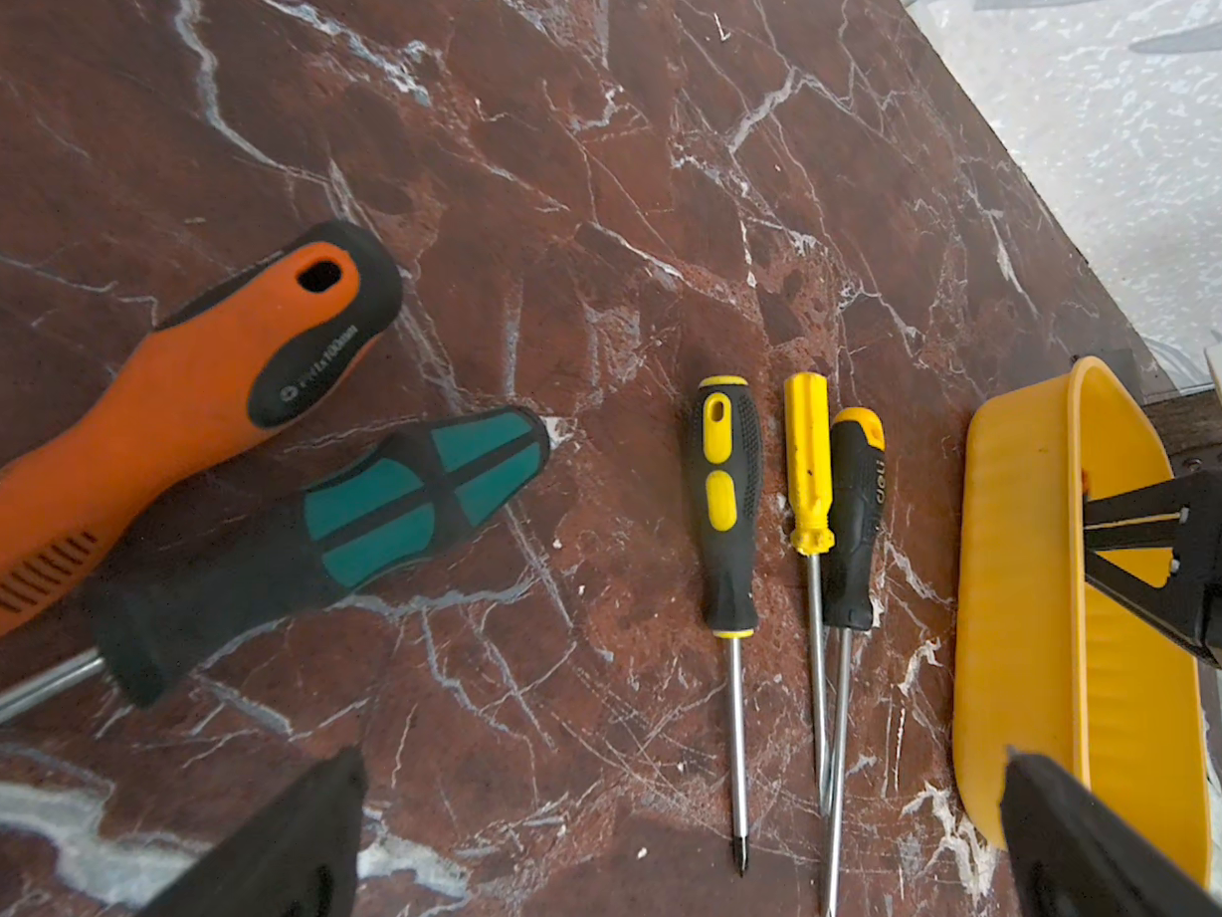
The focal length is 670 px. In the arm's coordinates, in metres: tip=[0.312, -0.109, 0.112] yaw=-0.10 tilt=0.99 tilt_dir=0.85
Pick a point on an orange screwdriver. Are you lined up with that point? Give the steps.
Orange screwdriver: pixel (140, 439)
Spot straight below the gripper: (410, 720)
Offset right in the image ≈ -0.065 m
Offset up in the image ≈ 0.053 m
Image right, in the arm's axes = (cos(yaw), sin(yaw)) = (cos(-0.10), sin(-0.10)) = (0.995, -0.100)
Image up, in the arm's axes = (-sin(yaw), cos(yaw)) = (0.100, 0.995)
Move = offset right * image right + offset up * image up = -0.065 * (0.995, -0.100) + 0.053 * (0.100, 0.995) = (-0.059, 0.059) m
Target = tip + move = (0.312, -0.109) + (-0.059, 0.059) = (0.253, -0.050) m
Length of the move = sqrt((-0.059)^2 + 0.059^2) = 0.083 m
Lined up (within 0.02 m)? 0.083 >= 0.02, so no
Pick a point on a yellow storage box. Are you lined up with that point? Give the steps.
Yellow storage box: pixel (1021, 603)
Spot straight below the gripper: (410, 720)
Offset right in the image ≈ 0.266 m
Offset up in the image ≈ 0.029 m
Image right, in the arm's axes = (cos(yaw), sin(yaw)) = (cos(-0.10), sin(-0.10)) = (0.995, -0.100)
Image up, in the arm's axes = (-sin(yaw), cos(yaw)) = (0.100, 0.995)
Move = offset right * image right + offset up * image up = 0.266 * (0.995, -0.100) + 0.029 * (0.100, 0.995) = (0.268, 0.002) m
Target = tip + move = (0.312, -0.109) + (0.268, 0.002) = (0.580, -0.107) m
Length of the move = sqrt(0.268^2 + 0.002^2) = 0.268 m
Lined up (within 0.02 m)? 0.268 >= 0.02, so no
